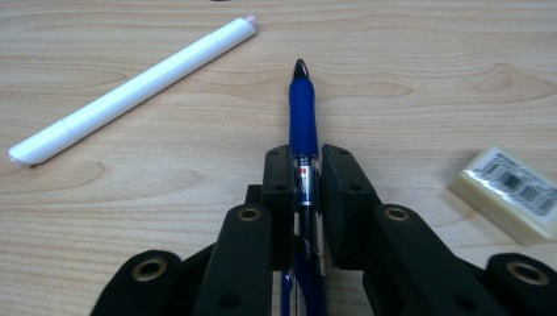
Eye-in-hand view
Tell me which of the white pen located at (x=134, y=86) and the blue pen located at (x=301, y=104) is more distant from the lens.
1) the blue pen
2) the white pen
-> 2
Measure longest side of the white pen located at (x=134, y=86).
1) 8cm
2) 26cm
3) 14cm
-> 3
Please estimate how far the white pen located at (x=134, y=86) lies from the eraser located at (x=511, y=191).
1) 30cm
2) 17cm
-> 2
